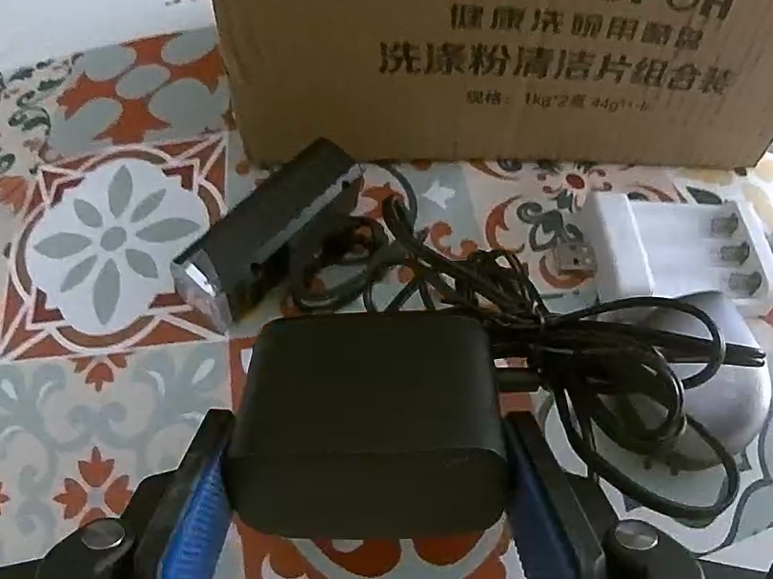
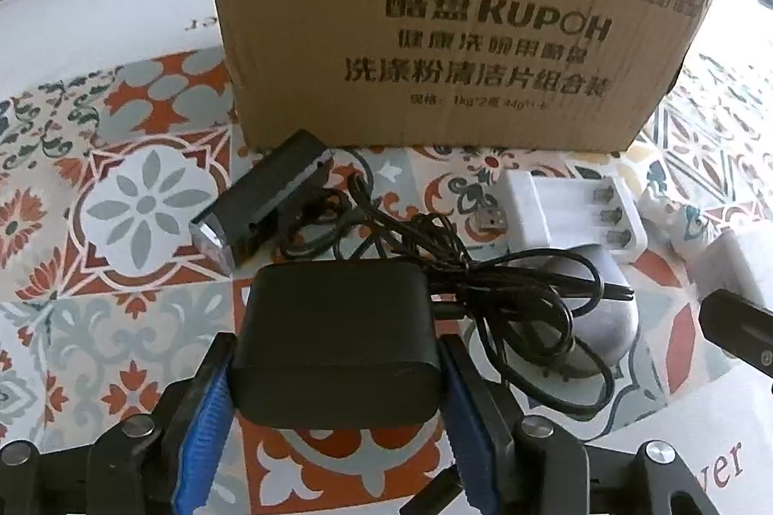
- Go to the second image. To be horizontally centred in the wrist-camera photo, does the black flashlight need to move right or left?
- Right.
